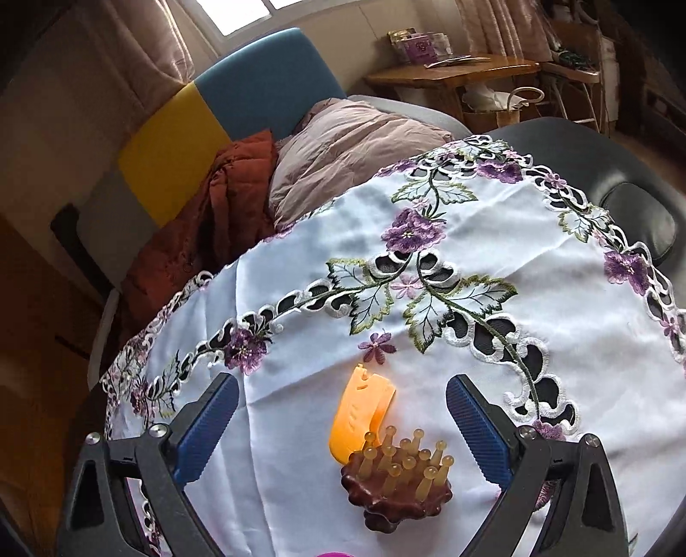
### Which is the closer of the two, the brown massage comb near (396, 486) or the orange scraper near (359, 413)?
The brown massage comb

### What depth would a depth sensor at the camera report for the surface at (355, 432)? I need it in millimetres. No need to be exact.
152 mm

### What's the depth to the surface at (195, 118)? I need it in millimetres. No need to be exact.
571 mm

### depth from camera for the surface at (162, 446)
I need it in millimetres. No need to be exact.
57 mm

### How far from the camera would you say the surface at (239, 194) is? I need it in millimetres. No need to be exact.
491 mm

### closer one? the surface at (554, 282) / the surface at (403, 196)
The surface at (554, 282)

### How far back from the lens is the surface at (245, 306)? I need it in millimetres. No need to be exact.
292 mm

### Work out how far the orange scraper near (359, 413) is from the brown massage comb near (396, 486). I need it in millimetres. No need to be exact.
61 mm

